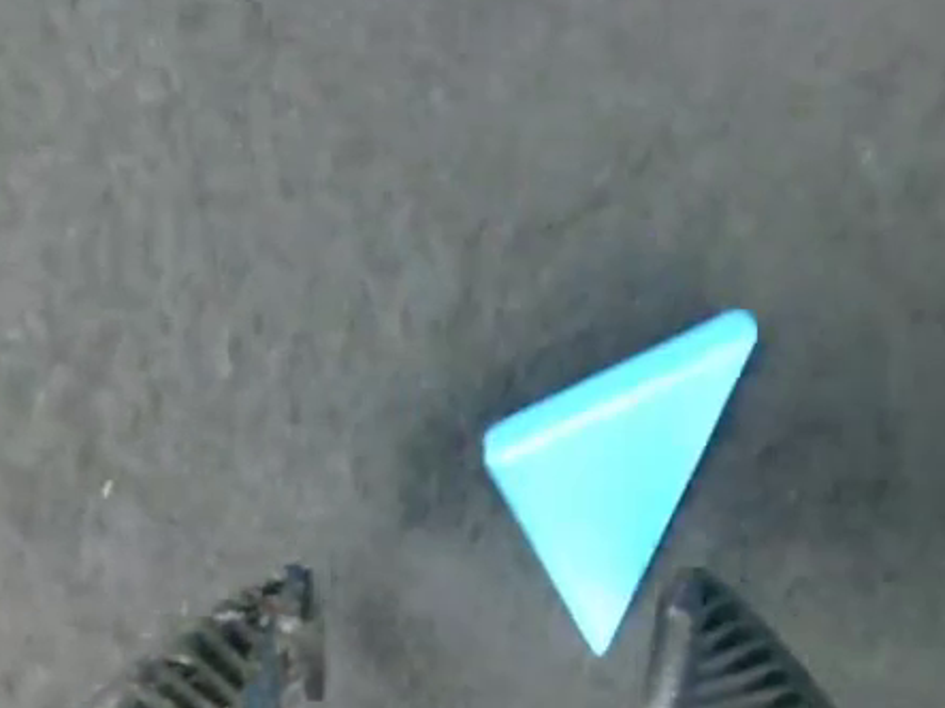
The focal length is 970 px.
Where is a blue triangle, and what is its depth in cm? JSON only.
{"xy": [621, 470], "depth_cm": 12.0}
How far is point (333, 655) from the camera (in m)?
0.145
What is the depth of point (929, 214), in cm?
11.1
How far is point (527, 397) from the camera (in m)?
0.124
